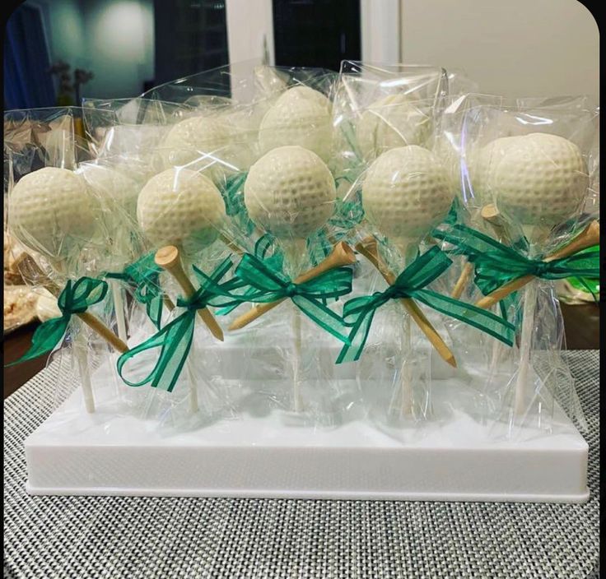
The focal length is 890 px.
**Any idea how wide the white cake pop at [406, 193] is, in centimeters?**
About 4.4 cm.

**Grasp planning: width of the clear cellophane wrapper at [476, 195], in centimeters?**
I'd say 6.9 cm.

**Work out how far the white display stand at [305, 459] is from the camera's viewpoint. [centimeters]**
Its depth is about 40.1 cm.

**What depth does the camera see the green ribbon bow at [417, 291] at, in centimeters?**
That's 40.0 cm.

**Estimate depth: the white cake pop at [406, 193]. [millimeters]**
I'd estimate 378 mm.

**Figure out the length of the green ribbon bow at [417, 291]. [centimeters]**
7.6 cm or so.

